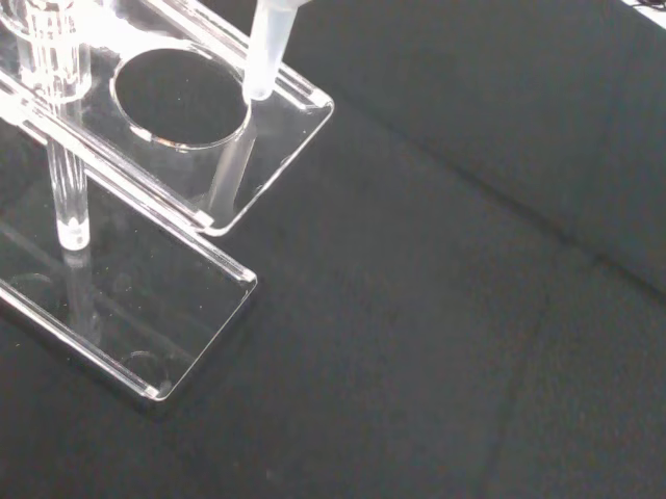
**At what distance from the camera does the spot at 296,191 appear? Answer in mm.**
442 millimeters, roughly.

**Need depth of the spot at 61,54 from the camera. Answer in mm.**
It's 211 millimeters away.

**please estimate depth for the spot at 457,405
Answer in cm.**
40.7 centimeters, roughly.

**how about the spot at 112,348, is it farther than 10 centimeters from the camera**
Yes.

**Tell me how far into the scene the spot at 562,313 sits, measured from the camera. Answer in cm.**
Approximately 46.7 centimeters.

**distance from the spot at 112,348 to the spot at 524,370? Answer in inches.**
Somewhere around 10.5 inches.

